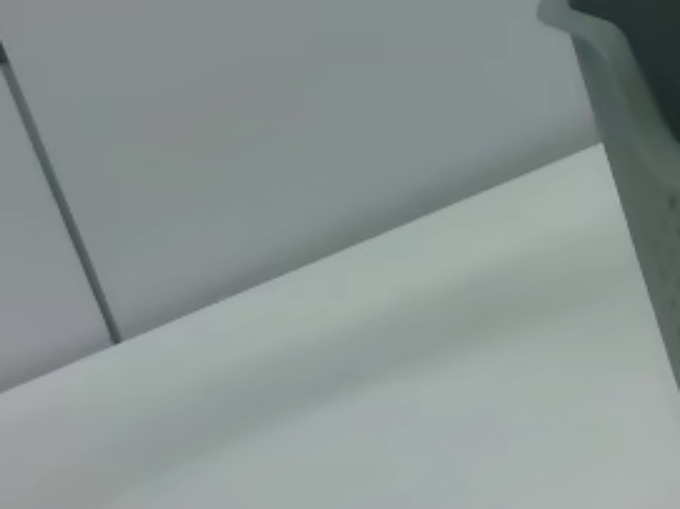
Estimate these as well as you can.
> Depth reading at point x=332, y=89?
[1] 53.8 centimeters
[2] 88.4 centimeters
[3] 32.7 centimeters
2
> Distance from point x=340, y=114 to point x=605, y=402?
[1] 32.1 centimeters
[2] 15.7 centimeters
1
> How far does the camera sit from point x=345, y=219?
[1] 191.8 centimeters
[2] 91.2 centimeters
2
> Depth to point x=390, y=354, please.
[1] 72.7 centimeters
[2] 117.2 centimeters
1
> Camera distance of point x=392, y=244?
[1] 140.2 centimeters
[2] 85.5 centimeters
2
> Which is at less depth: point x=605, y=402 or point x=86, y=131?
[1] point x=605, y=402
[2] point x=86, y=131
1
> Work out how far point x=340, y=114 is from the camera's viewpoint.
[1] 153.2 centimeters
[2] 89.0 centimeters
2
